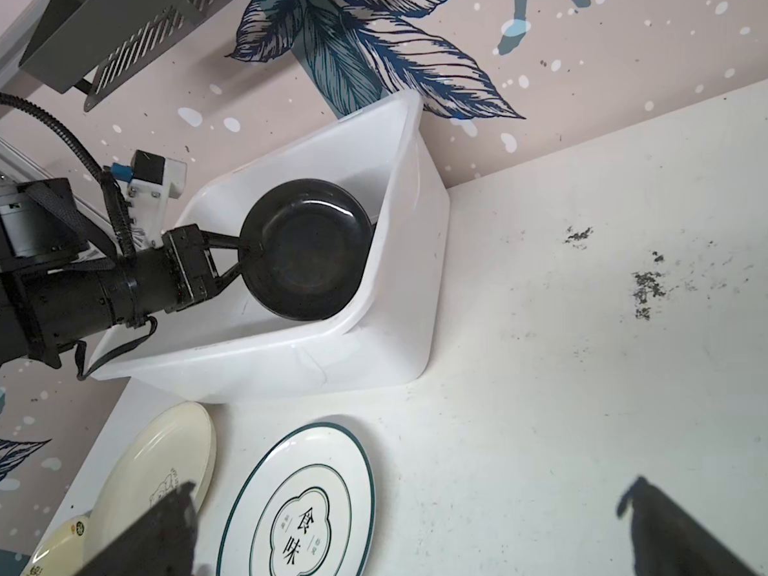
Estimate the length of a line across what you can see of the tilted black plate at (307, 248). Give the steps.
True size ≈ 15.1 cm
Edges: (283, 317), (321, 180)
Size in pixels = √((321 − 283)² + (317 − 180)²) = 142 px
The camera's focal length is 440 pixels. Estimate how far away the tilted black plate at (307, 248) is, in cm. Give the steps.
Distance = focal length × true size ÷ size in pixels = 440 × 15.1 ÷ 142 = 46.8 cm
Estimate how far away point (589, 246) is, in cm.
43.6
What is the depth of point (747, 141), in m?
0.415
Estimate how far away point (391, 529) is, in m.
0.370
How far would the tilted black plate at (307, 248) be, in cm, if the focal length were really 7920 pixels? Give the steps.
Distance = focal length × true size ÷ size in pixels = 7920 × 15.1 ÷ 142 = 842.2 cm
